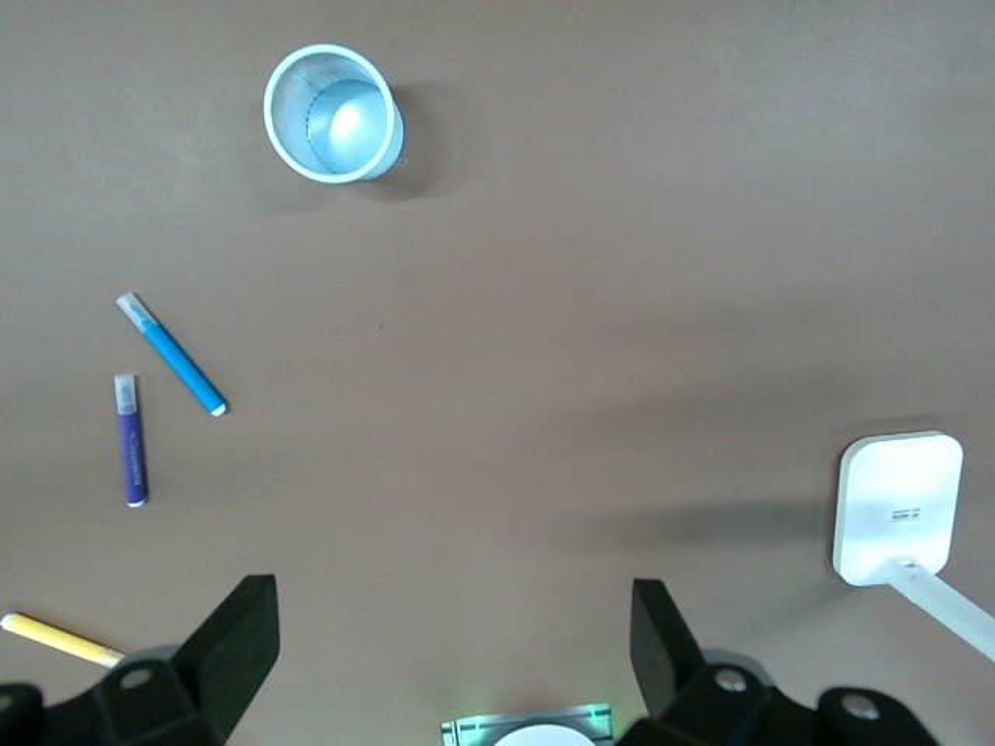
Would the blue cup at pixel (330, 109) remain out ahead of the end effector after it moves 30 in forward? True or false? False
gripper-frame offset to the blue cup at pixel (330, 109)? 12.5 cm to the left; 23.7 cm up; 35.2 cm forward
